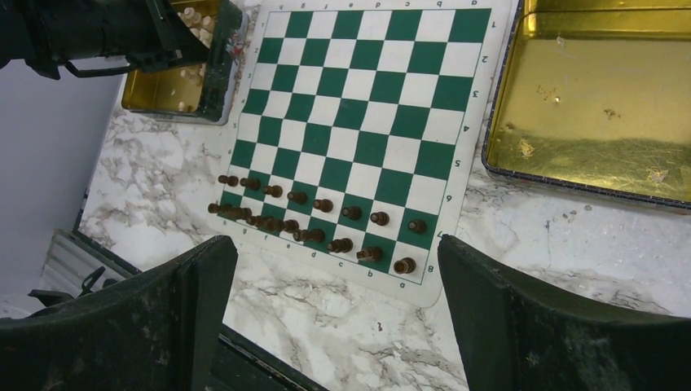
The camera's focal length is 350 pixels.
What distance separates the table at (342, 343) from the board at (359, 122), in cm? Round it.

25 cm

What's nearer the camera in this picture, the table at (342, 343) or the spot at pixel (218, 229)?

the table at (342, 343)

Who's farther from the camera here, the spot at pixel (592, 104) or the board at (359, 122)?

the board at (359, 122)

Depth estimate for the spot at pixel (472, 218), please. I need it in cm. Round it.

35 cm

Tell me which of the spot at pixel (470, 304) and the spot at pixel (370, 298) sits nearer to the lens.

the spot at pixel (470, 304)

